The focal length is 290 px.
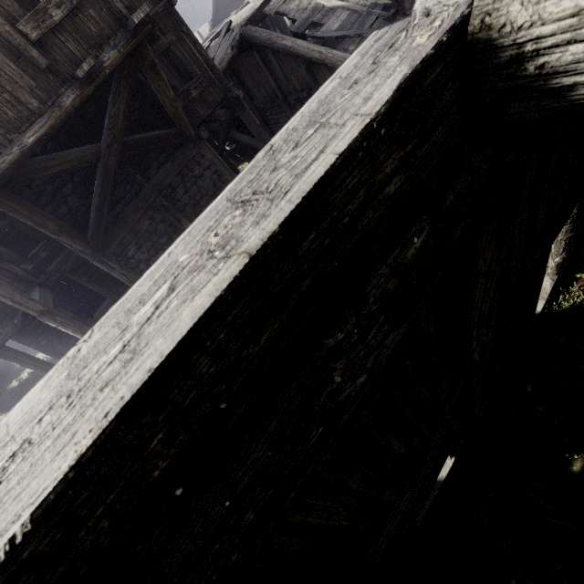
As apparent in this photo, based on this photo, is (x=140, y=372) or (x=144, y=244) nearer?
(x=140, y=372)

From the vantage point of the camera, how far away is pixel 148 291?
764mm

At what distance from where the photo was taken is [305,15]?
12.1 metres

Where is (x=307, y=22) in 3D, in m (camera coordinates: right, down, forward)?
(0.62, -11.11, 12.03)

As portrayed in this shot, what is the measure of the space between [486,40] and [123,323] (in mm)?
1208

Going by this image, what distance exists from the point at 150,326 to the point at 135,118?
10.3m

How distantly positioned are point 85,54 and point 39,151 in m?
2.96

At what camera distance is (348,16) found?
11727mm

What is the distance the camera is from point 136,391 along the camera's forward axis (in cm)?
54

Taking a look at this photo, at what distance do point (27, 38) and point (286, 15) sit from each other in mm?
11055

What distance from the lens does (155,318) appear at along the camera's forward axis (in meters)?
0.66

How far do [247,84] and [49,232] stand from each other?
12.8m

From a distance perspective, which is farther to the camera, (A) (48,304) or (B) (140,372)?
(A) (48,304)

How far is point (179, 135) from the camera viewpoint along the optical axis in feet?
29.7

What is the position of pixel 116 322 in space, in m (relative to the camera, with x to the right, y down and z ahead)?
(-0.45, 0.08, 0.75)

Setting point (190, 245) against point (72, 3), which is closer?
point (190, 245)

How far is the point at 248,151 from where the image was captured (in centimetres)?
1653

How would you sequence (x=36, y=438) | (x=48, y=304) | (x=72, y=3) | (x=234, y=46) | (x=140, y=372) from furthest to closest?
(x=234, y=46) > (x=48, y=304) > (x=72, y=3) > (x=36, y=438) > (x=140, y=372)

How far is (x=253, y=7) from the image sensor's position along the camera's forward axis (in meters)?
14.3

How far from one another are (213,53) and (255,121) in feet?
18.2

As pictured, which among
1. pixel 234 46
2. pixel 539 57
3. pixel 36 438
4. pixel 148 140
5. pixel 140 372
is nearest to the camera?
pixel 140 372

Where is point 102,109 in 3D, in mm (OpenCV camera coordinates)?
(-5218, -5042, 8047)

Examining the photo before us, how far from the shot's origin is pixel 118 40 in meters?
6.14
